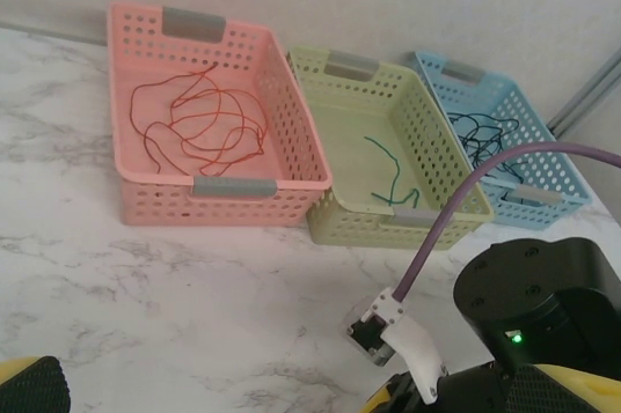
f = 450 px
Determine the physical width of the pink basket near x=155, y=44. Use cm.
23.2 centimeters
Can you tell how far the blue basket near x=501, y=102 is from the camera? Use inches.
31.4 inches
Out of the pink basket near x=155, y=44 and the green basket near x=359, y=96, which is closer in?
the pink basket
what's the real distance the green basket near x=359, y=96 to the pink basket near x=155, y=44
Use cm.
30.3 centimeters
